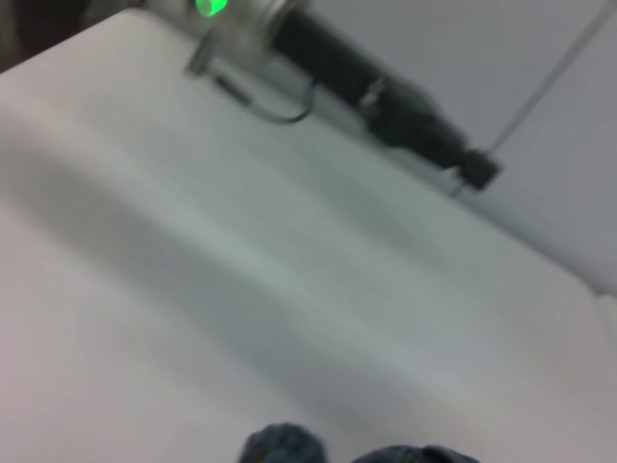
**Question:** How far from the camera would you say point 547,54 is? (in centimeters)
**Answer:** 55.7

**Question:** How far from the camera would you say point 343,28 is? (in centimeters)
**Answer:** 59.2

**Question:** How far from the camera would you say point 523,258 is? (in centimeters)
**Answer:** 59.3

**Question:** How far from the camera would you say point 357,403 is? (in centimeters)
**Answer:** 35.3

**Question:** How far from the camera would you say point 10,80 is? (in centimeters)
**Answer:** 40.5

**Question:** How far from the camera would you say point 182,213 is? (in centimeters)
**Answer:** 39.6

